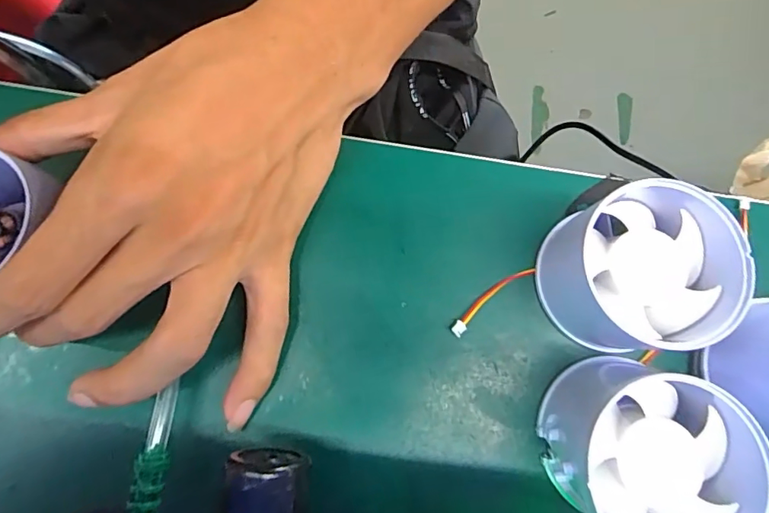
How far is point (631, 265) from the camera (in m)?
0.153
